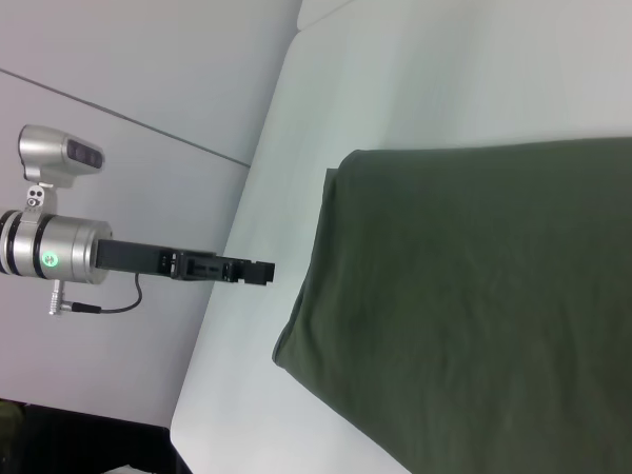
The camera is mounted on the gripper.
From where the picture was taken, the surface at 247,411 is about 69.5 cm away.
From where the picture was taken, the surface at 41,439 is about 155.6 cm away.
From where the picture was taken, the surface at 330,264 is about 59.8 cm away.
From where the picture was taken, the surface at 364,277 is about 53.8 cm away.
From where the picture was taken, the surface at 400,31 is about 63.0 cm away.
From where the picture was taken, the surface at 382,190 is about 55.3 cm away.
